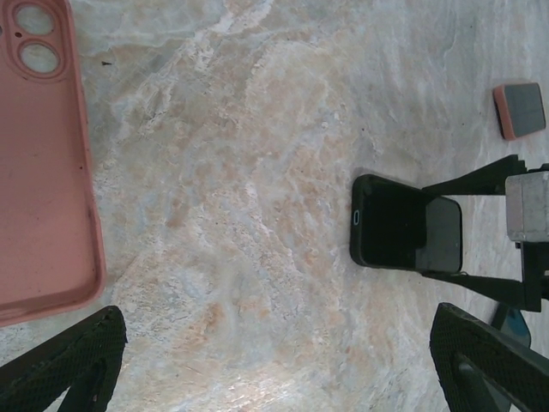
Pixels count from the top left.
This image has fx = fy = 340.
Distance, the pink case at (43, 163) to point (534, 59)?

27 in.

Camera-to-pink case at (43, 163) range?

6 in.

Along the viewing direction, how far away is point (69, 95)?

6 in.

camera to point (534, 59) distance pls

21 in.

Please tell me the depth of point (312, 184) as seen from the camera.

10 in.

